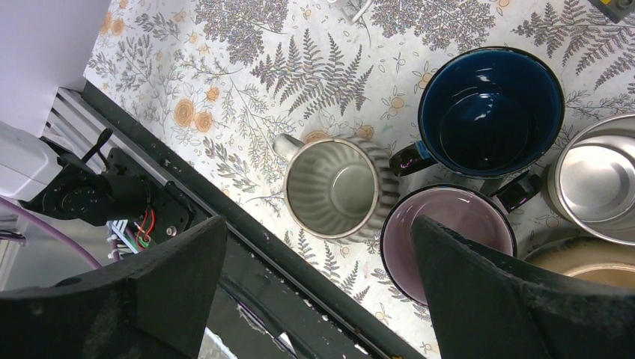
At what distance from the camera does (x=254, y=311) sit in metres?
0.390

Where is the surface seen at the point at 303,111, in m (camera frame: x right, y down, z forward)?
(-0.020, -0.083, 0.373)

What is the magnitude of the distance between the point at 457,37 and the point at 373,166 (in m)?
0.161

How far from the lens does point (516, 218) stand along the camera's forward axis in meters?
0.279

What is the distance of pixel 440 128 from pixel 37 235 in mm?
738

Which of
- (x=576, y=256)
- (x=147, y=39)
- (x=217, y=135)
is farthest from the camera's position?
(x=147, y=39)

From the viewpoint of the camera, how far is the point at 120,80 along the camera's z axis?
51.6 centimetres

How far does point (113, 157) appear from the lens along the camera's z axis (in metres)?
0.499

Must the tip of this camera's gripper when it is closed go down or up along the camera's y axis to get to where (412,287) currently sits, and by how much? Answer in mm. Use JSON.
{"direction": "down", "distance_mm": 59}

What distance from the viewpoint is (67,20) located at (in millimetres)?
545

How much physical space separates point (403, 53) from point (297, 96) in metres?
0.125

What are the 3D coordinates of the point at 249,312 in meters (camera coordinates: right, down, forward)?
(-0.086, 0.157, 0.392)

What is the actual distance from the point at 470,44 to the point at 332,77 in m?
0.140

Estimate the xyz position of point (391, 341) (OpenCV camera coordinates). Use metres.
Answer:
(0.072, 0.161, 0.328)

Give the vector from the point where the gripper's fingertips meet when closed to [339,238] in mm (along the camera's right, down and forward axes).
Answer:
(16, 27, 115)

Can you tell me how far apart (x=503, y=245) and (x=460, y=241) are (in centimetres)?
13.2

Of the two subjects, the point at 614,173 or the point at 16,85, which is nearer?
the point at 614,173

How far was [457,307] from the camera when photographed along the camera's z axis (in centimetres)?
10.0

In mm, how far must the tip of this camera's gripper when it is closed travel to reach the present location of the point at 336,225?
151

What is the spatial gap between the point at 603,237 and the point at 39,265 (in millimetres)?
820

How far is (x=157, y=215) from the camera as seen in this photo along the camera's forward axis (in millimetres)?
456

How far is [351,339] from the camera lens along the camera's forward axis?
33.9cm

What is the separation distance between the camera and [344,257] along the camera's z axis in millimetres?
346

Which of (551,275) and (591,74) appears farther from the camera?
(591,74)

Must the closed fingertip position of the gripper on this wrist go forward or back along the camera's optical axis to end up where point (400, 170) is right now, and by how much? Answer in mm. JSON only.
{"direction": "forward", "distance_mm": 103}

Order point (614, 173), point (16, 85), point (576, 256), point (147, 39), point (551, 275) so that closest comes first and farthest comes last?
point (551, 275) → point (576, 256) → point (614, 173) → point (147, 39) → point (16, 85)

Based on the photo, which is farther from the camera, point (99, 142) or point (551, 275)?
point (99, 142)
